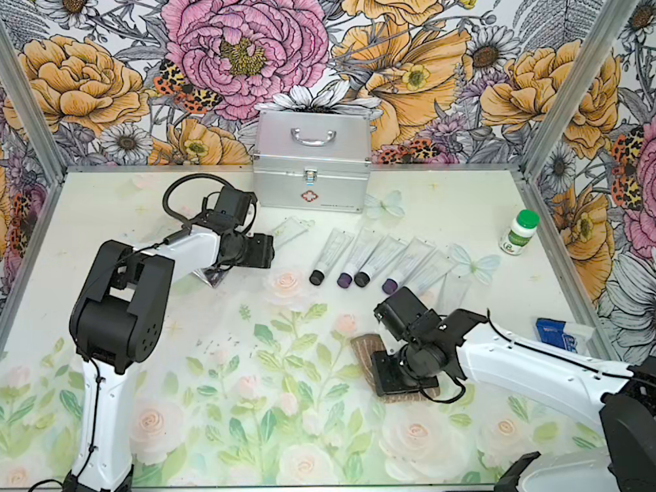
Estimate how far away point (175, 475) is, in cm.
80.0
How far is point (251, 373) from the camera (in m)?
0.904
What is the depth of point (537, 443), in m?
0.828
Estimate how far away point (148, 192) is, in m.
1.207
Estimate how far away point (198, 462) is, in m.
0.812
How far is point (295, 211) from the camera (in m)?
1.148
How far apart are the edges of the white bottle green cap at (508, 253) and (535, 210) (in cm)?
11.1
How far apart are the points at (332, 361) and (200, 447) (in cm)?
27.3
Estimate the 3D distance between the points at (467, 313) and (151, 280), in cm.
40.8
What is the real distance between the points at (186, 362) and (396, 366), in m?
0.386
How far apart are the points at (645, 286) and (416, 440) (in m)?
0.504
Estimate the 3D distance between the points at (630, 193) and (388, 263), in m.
0.466
